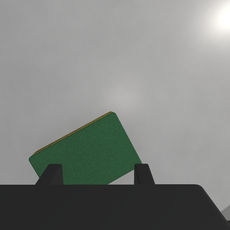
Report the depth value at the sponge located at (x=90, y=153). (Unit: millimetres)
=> 226 mm
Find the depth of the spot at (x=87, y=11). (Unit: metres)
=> 0.245 m
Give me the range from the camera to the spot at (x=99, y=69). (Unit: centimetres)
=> 25.1 cm
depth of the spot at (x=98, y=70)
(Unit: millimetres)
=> 251 mm
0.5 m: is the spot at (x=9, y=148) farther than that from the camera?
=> no
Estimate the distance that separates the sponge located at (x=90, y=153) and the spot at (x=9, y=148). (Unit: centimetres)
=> 9.7 cm
